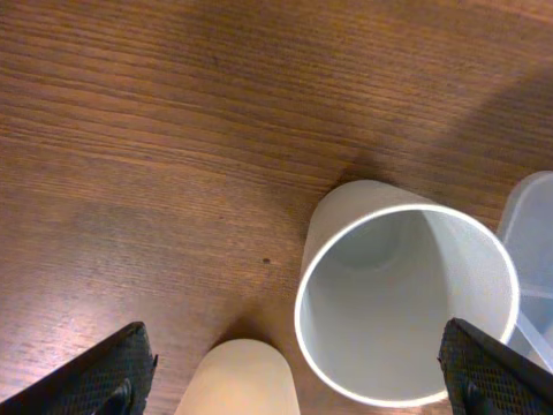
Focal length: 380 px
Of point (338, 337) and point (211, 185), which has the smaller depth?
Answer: point (338, 337)
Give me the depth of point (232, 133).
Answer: about 19 centimeters
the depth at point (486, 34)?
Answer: about 18 centimeters
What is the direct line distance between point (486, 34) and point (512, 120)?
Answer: about 5 centimeters
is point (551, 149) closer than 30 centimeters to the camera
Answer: yes
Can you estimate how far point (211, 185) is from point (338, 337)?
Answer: about 10 centimeters
